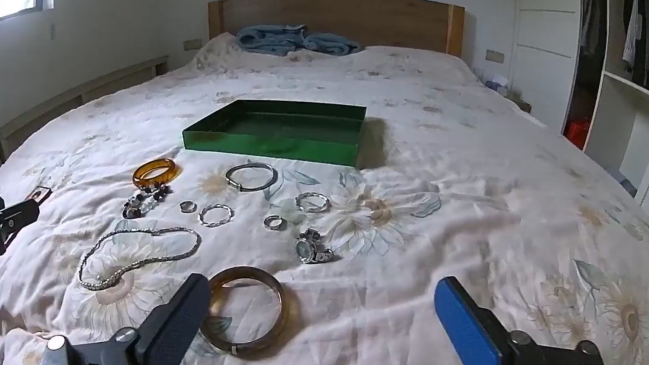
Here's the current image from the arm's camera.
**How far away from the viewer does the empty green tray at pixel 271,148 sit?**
41.6 centimetres.

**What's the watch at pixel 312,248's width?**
2.9 centimetres.

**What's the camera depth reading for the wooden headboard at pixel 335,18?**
165.2 centimetres.

